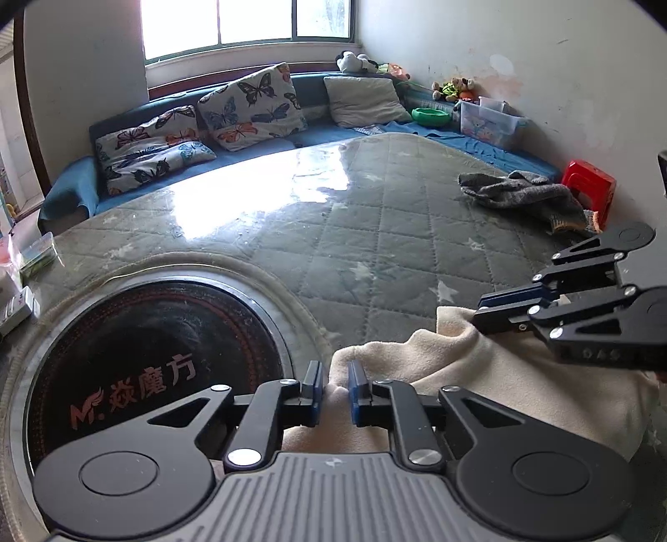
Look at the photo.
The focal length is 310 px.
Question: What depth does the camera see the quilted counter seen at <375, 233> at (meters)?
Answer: About 0.305m.

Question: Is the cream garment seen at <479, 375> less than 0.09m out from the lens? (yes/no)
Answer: No.

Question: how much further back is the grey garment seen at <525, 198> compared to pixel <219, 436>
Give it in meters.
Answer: About 0.252m.

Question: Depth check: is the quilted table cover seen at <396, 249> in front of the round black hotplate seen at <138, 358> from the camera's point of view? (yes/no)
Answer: No.

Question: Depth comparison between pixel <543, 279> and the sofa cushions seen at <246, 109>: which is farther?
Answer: The sofa cushions seen at <246, 109>.

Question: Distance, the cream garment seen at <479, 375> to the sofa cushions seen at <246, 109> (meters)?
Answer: About 1.893m.

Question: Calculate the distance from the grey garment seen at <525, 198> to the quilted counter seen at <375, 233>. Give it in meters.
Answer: About 0.208m.

